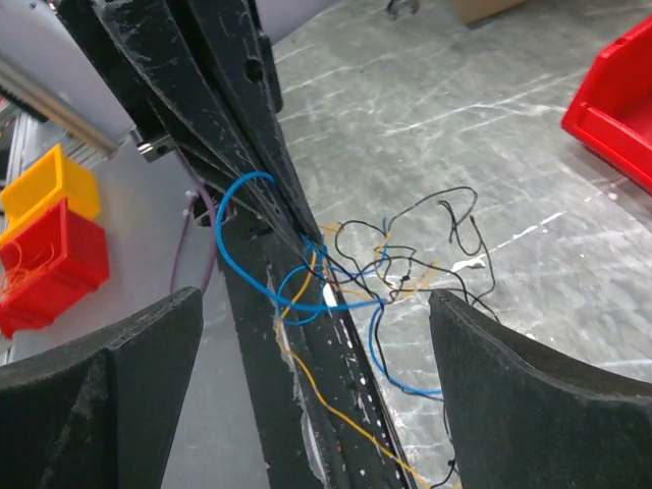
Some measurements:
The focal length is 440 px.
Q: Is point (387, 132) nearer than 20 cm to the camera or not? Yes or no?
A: no
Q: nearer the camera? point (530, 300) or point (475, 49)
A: point (530, 300)
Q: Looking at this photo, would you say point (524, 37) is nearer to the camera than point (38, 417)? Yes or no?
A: no
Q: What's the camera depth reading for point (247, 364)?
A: 45.8 cm
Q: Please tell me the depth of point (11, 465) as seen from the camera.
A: 6.2 cm
